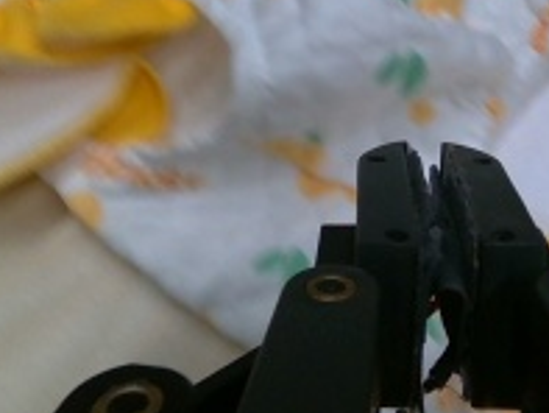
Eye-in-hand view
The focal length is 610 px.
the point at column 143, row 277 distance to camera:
0.158 metres.
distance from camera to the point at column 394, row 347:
0.077 metres.
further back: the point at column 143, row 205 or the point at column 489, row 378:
The point at column 143, row 205.
